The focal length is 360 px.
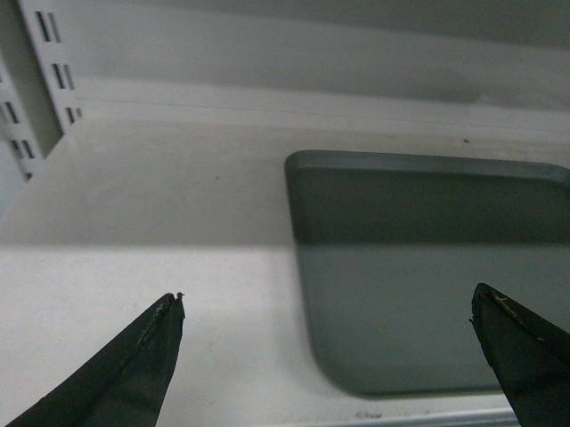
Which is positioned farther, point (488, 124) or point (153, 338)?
point (488, 124)

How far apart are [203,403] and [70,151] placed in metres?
0.305

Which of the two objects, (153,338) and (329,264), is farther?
(329,264)

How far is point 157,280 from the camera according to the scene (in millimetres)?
261

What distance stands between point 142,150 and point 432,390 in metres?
0.348

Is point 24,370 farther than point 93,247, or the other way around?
point 93,247

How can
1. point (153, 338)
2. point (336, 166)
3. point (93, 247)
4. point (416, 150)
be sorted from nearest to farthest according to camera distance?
point (153, 338) → point (93, 247) → point (336, 166) → point (416, 150)

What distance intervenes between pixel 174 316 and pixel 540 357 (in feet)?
0.284

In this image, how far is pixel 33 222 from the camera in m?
0.291

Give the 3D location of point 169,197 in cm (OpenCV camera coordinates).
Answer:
(-11.1, -1.9, 33.3)

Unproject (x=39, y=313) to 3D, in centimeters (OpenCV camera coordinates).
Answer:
(-16.2, 6.2, 23.0)

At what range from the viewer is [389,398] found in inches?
8.36

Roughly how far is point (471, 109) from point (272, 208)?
1.071 ft

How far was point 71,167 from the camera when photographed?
35.3cm

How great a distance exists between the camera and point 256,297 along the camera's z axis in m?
0.258

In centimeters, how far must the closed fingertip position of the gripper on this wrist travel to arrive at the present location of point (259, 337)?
14.8

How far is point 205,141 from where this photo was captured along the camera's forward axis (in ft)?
1.355

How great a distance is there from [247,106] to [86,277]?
0.895ft

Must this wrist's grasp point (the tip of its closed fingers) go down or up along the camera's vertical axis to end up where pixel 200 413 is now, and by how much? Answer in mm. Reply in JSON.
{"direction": "down", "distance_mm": 85}

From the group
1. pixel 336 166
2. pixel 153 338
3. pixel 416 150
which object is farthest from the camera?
pixel 416 150

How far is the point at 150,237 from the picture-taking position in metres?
0.293

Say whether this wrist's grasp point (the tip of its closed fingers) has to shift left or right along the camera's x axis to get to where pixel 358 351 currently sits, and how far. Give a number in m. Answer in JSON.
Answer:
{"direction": "right", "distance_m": 0.036}

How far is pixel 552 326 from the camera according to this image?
0.079 meters

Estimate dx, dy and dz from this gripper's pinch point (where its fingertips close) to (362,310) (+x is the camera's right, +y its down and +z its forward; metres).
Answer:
(0.044, 0.043, 0.155)

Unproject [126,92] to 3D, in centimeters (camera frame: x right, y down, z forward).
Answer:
(-18.9, -14.6, 41.5)

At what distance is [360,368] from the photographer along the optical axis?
0.220 m
